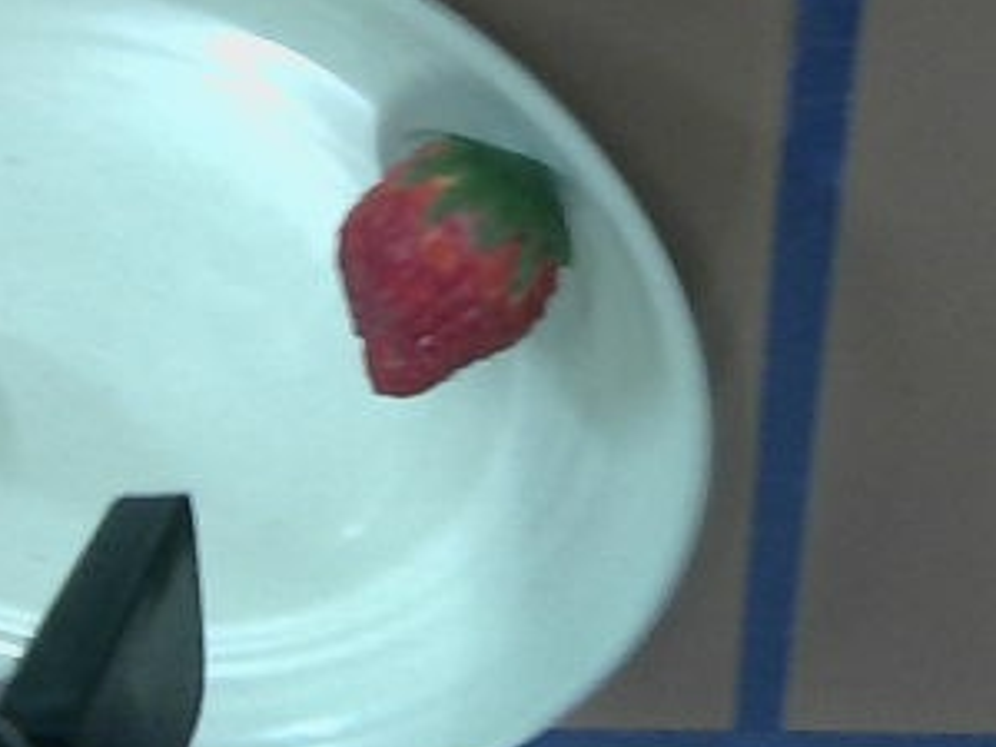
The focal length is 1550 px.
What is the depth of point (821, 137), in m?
0.226
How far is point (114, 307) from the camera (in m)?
0.243
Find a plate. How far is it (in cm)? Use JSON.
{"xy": [74, 104], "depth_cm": 21.9}
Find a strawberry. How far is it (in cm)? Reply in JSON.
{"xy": [449, 253], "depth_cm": 20.9}
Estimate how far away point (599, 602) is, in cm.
25.9
